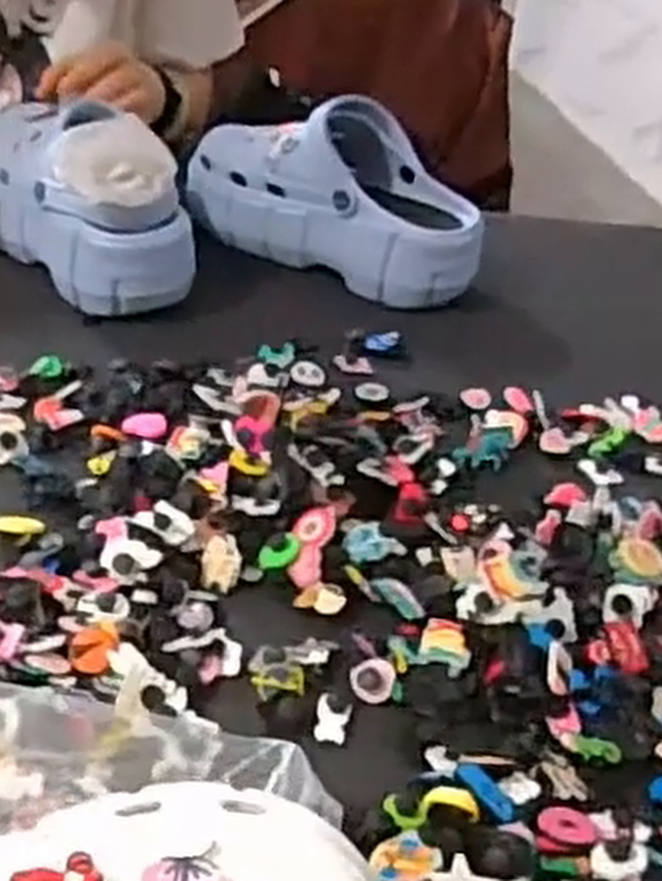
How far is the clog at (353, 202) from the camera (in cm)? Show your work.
Opposite edges: (199, 142), (482, 251)
Real size ≈ 24.1 cm
Size in the image = √((482 − 199)² + (251 − 142)²) = 303 px
Focal length ≈ 1140 px
Distance from the camera = focal length × real size / size in the image = 1140 × 24.1 / 303 = 90.7 cm
